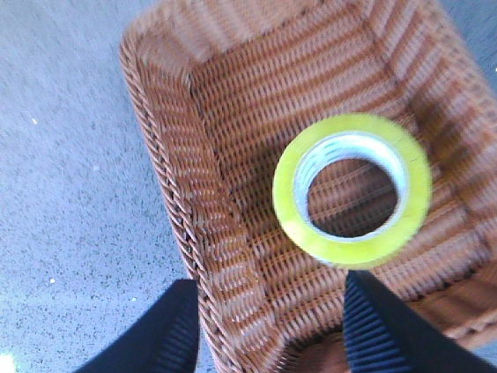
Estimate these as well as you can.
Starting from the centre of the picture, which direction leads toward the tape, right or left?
Right.

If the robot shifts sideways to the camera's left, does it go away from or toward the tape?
Away from.

